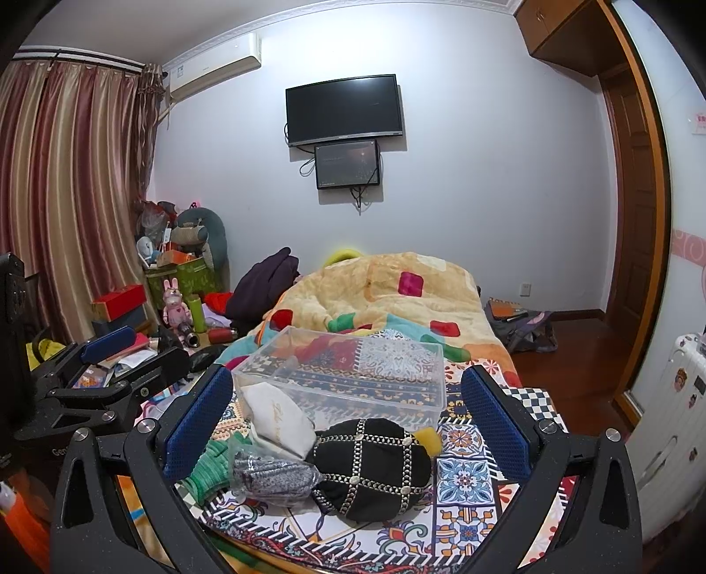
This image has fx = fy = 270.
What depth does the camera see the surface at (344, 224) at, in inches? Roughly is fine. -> about 68 inches
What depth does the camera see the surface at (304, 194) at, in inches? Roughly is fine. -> about 67 inches
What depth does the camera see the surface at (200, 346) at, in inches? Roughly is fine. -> about 40 inches
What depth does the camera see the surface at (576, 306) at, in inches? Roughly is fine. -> about 62 inches
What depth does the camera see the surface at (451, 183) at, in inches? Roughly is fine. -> about 60 inches
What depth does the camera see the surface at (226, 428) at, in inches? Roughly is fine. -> about 12 inches
